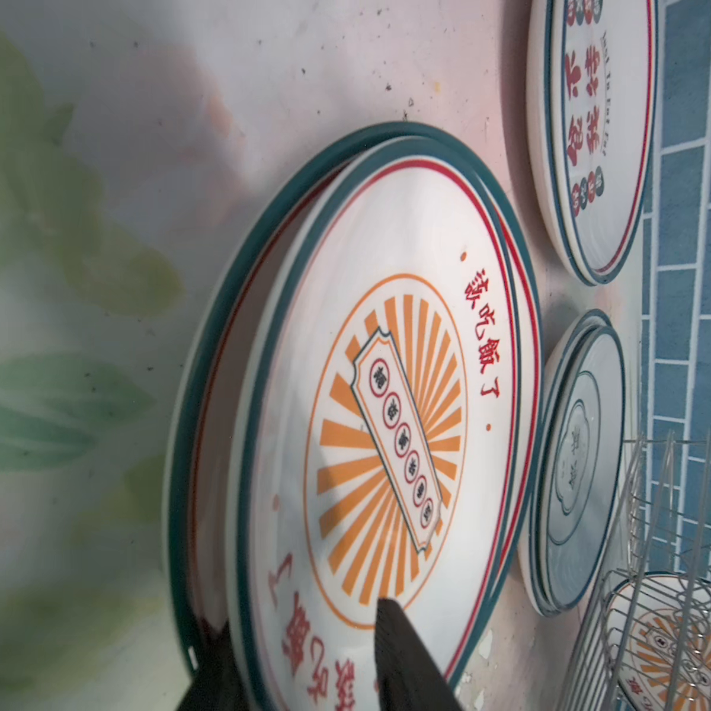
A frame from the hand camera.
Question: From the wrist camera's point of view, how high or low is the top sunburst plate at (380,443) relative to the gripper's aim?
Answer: 0.009 meters up.

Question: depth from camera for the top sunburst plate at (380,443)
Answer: 0.139 meters.

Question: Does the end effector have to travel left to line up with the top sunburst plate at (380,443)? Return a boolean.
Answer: False

